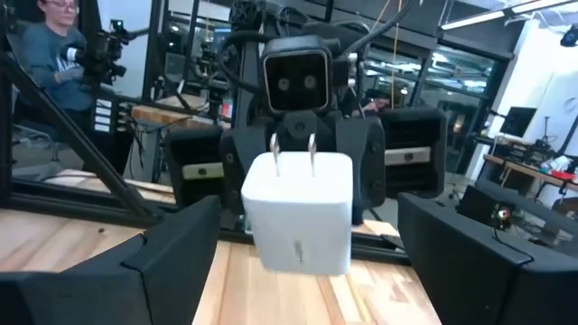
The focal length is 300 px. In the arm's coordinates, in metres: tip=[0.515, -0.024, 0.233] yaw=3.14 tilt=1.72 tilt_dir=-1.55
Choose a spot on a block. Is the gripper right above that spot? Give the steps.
Block: at (298, 212)
Spot straight below the gripper: (316, 209)
Offset right in the picture ≈ -0.007 m
Offset up in the picture ≈ -0.008 m
Picture right, in the arm's axes = (cos(yaw), sin(yaw)) = (cos(3.14), sin(3.14)) = (-1.000, 0.002)
Picture up, in the arm's axes = (-sin(yaw), cos(yaw)) = (-0.002, -1.000)
Move = offset right * picture right + offset up * picture up = -0.007 * (-1.000, 0.002) + (-0.008) * (-0.002, -1.000) = (0.007, 0.008) m
Goal = tip + move = (0.515, -0.024) + (0.007, 0.008) = (0.522, -0.016) m
Length of the move = sqrt(0.007^2 + 0.008^2) = 0.011 m
Lined up (within 0.02 m)? 0.011 < 0.02, so yes
